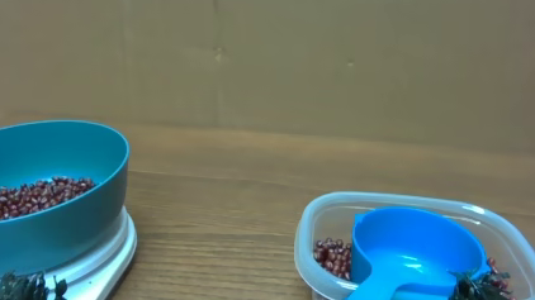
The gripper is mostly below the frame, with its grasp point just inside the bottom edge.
forward gap from the fingertips along the approach axis to the small blue scoop seen at (412, 246): 19 cm
fingertip-to-bowl seen at (13, 156) lateral offset: left 23 cm
the bowl seen at (13, 156) forward separation from fingertips along the approach axis: 28 cm
the small blue scoop seen at (412, 246) sideways distance from gripper: right 13 cm
